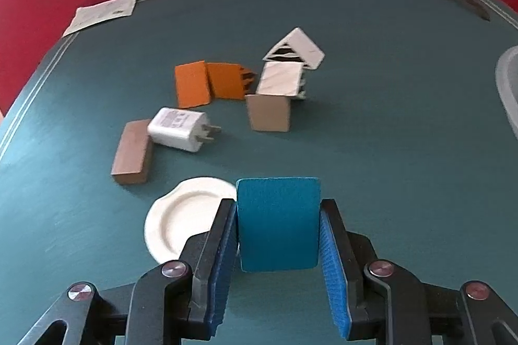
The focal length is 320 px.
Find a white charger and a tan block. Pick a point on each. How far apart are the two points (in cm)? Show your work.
White charger: at (181, 129), depth ≈ 23.5 cm
Tan block: at (268, 112), depth ≈ 24.2 cm
Gap across the image ≈ 6.7 cm
Depth gap = 24.2 − 23.5 = 0.7 cm
Total distance = √(gap across the image² + depth gap²) = √(6.7² + 0.7²) = 6.7 cm
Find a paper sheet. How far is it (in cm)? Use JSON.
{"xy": [102, 11], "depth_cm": 49.4}
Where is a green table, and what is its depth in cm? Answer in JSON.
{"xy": [409, 175], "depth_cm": 21.2}
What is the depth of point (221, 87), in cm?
28.1
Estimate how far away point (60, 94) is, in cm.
33.3
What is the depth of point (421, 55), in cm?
31.6
